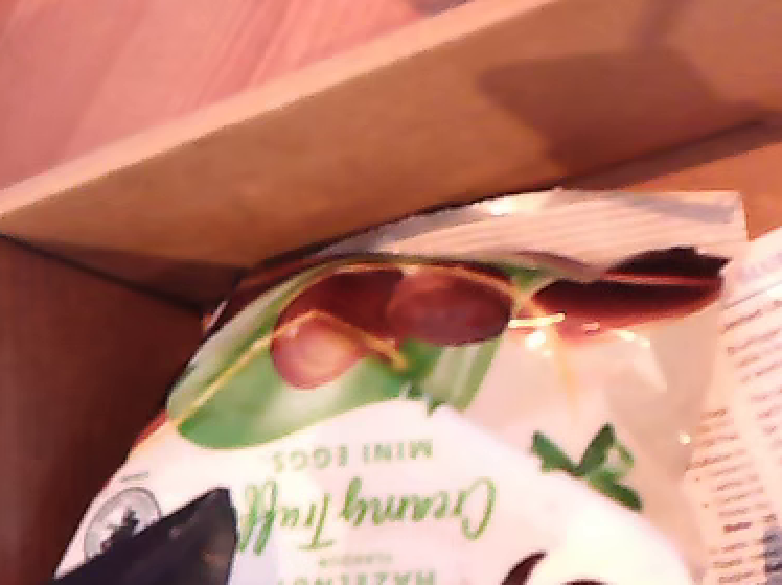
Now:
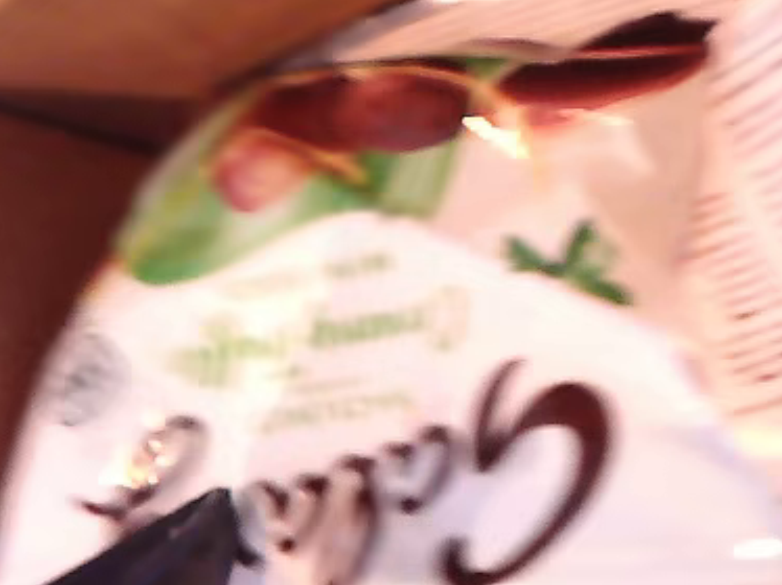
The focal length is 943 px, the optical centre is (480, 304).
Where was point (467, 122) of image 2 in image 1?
[509, 326]
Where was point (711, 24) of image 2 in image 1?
[725, 261]
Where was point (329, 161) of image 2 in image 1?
[379, 347]
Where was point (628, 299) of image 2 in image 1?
[638, 504]
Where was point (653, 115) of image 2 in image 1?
[669, 338]
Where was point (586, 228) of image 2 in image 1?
[605, 434]
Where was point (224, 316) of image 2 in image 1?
[266, 484]
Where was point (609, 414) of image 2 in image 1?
out of view
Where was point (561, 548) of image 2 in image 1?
out of view
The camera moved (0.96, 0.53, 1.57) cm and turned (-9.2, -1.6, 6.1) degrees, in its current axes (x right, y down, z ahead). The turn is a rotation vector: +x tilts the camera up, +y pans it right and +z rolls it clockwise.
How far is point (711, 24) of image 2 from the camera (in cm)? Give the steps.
Match in image 1: (725, 261)
Lens distortion: small
Corrected for the turn = (725, 261) rotated by (9.2, 1.6, -6.1) degrees = (745, 78)
Shift in y = 78 - 24 = 54 px
Pixels from centre = 78 - 304 = -226 px
Depth = (focal length * move down - pixels from centre * move ahead) / shift = (943 * 0.53 - (-226) * 1.57) / 54 = (499.79 - (-354.82)) / 54 = 854.61 / 54 = 15.8 cm
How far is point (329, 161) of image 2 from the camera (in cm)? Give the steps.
Match in image 1: (379, 347)
Lens distortion: small
Corrected for the turn = (379, 347) rotated by (9.2, 1.6, -6.1) degrees = (402, 205)
Shift in x = 402 - 329 = 73 px
Pixels from centre = 402 - 480 = -78 px
Depth = (focal length * move right - pixels from centre * move ahead) / shift = (943 * 0.96 - (-78) * 1.57) / 73 = (905.28 - (-122.46)) / 73 = 1027.74 / 73 = 14.1 cm
